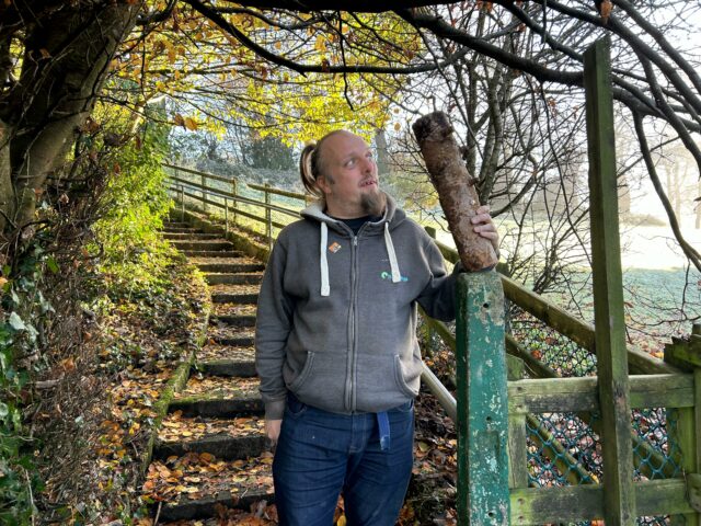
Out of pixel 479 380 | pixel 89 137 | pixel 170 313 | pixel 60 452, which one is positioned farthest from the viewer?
pixel 170 313

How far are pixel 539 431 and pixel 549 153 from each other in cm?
348

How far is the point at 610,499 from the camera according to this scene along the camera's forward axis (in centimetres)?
146

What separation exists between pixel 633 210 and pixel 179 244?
833 centimetres

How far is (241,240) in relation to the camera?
9492 millimetres

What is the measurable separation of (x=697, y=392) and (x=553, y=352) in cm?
175

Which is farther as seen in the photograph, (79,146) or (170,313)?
(170,313)

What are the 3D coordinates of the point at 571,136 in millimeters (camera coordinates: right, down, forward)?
(1825, -1046, 4352)

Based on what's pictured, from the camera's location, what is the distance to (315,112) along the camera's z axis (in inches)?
279

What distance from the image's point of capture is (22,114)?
2.24 m

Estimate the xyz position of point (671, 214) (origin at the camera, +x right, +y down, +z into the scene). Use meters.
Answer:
(1.05, -0.16, 1.71)

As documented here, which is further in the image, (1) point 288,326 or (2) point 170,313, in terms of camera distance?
(2) point 170,313

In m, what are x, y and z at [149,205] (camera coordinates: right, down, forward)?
(-2.92, -0.84, 7.65)

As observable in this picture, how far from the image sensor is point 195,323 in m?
5.76

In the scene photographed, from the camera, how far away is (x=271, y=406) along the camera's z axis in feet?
6.13

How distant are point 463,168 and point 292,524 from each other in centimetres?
130

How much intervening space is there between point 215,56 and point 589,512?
5.29 metres

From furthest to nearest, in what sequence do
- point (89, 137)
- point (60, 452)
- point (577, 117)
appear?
point (577, 117), point (89, 137), point (60, 452)

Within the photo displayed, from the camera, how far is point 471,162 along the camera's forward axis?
16.1 ft

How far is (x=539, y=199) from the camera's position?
737 centimetres

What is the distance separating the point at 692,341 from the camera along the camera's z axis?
60.9 inches

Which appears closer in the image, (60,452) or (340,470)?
(340,470)

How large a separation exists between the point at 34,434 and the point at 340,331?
1515 mm
